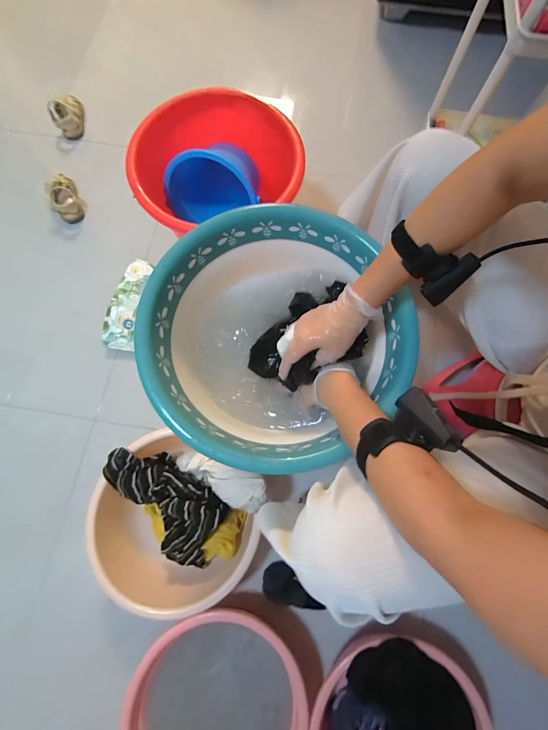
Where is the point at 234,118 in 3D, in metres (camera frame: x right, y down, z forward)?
(-0.084, -0.537, 0.663)

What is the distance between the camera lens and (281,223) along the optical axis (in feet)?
1.583

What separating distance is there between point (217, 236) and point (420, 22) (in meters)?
1.365

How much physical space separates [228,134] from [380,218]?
0.460 m

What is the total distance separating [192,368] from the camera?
0.532 metres

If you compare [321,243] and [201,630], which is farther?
[201,630]

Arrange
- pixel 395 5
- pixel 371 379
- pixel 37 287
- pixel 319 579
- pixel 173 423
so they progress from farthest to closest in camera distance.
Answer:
pixel 37 287 > pixel 395 5 > pixel 371 379 > pixel 173 423 > pixel 319 579

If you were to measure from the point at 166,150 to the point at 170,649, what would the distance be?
0.987 m

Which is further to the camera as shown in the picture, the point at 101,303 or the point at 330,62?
the point at 101,303

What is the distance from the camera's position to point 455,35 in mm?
1089

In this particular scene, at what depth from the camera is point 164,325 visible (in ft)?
1.542

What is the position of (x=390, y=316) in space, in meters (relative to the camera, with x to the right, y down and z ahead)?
(0.174, -0.074, 0.460)

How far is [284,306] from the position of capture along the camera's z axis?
54.6cm

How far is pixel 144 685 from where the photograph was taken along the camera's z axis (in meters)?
0.622

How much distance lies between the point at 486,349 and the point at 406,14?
138.8cm

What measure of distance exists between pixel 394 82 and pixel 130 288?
1.468 meters

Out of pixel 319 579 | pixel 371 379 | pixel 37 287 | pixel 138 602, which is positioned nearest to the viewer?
pixel 319 579

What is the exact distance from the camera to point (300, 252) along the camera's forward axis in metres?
0.526

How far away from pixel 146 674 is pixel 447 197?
2.849 ft

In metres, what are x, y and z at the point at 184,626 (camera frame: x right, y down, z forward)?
(-0.156, 0.468, 0.636)

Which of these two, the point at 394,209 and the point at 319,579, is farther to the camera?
the point at 394,209

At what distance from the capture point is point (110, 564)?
0.679 m

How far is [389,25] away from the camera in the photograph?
42.39 inches
